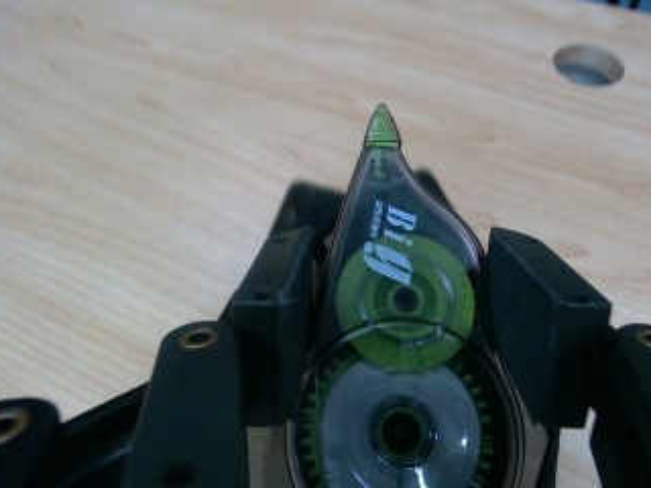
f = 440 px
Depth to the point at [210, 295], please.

It's roughly 234 mm from the lens.

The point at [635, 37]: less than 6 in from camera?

no

